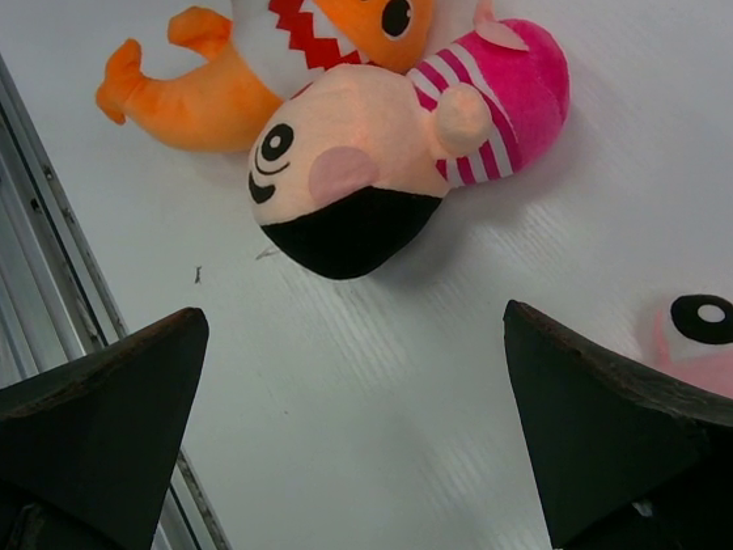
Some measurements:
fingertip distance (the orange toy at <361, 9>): 18.4 centimeters
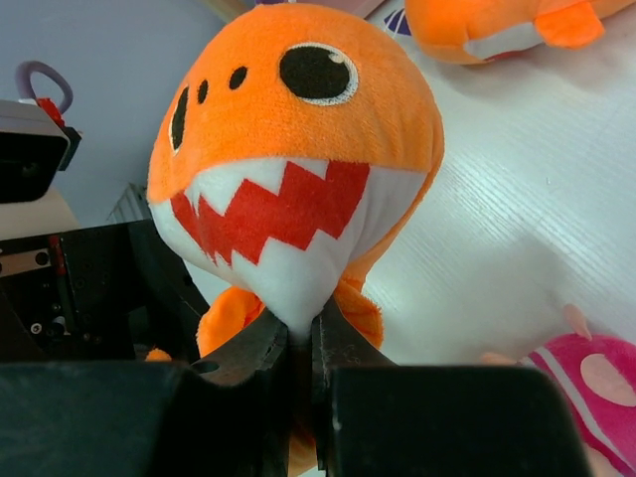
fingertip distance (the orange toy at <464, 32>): 25.5 centimeters
